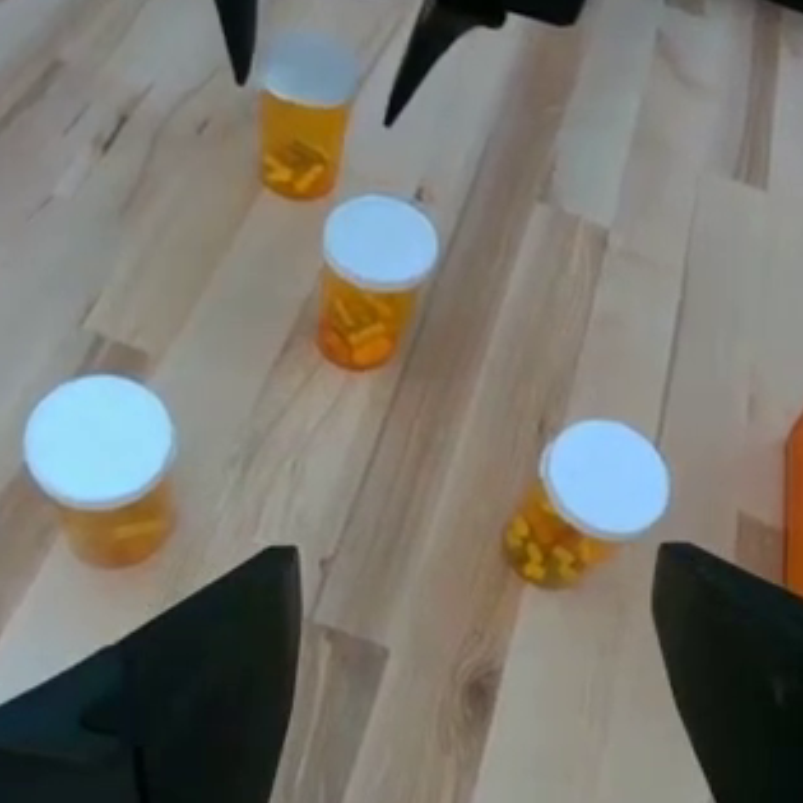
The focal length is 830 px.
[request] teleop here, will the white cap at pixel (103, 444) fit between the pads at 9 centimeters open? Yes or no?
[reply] yes
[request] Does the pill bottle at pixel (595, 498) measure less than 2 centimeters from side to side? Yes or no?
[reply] no
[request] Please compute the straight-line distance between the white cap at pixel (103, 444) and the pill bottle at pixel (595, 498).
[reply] 16.3 centimeters
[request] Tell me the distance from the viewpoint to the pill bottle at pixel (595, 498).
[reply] 28.4 centimeters
